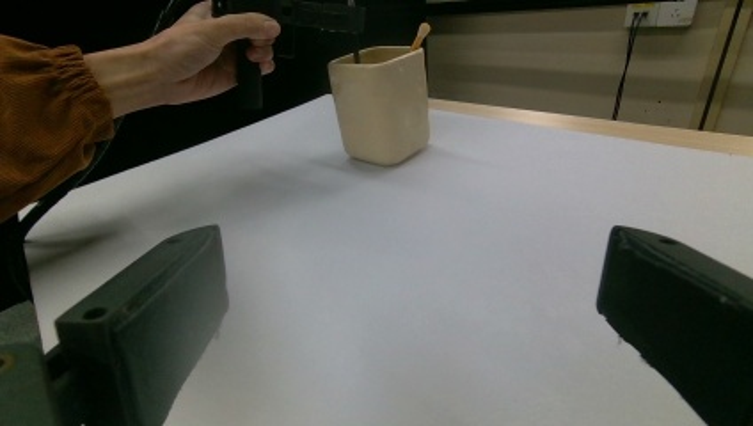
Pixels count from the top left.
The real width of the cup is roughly 10 centimeters.
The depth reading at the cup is 38 centimeters.
